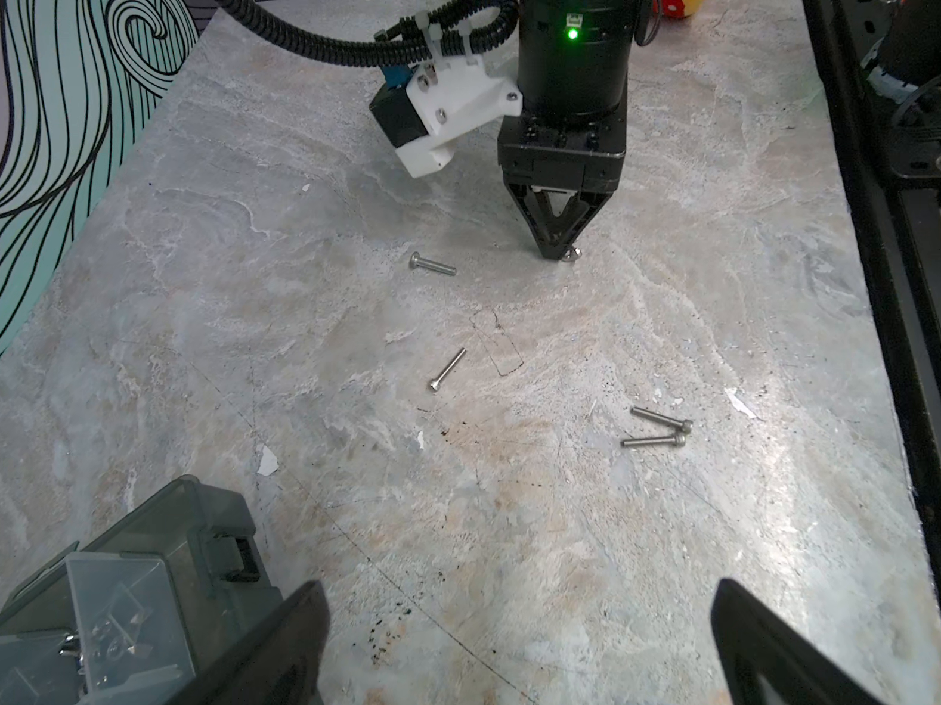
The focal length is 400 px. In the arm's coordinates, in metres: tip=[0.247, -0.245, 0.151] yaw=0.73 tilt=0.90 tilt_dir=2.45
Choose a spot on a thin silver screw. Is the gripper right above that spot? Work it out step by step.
Thin silver screw: at (434, 383)
Where the gripper would land: (573, 565)
Gap right in the image ≈ -0.090 m
Gap up in the image ≈ 0.108 m
Image right, in the arm's axes = (cos(yaw), sin(yaw)) = (cos(0.73), sin(0.73)) = (0.745, 0.667)
Image up, in the arm's axes = (-sin(yaw), cos(yaw)) = (-0.667, 0.745)
Move = gap right × image right + gap up × image up = -0.090 × (0.745, 0.667) + 0.108 × (-0.667, 0.745) = (-0.139, 0.020) m
Target = tip + move = (0.247, -0.245) + (-0.139, 0.020) = (0.108, -0.225) m
Length of the move = √((-0.139)² + 0.020²) = 0.140 m
Lined up (within 0.02 m)? 0.140 ≥ 0.02, so no
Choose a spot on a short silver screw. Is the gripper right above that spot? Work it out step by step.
Short silver screw: at (680, 425)
Where the gripper would land: (573, 565)
Gap right in the image ≈ 0.070 m
Gap up in the image ≈ 0.072 m
Image right, in the arm's axes = (cos(yaw), sin(yaw)) = (cos(0.73), sin(0.73)) = (0.745, 0.667)
Image up, in the arm's axes = (-sin(yaw), cos(yaw)) = (-0.667, 0.745)
Move = gap right × image right + gap up × image up = 0.070 × (0.745, 0.667) + 0.072 × (-0.667, 0.745) = (0.004, 0.100) m
Target = tip + move = (0.247, -0.245) + (0.004, 0.100) = (0.251, -0.145) m
Length of the move = √(0.004² + 0.100²) = 0.100 m
Lined up (within 0.02 m)? 0.100 ≥ 0.02, so no
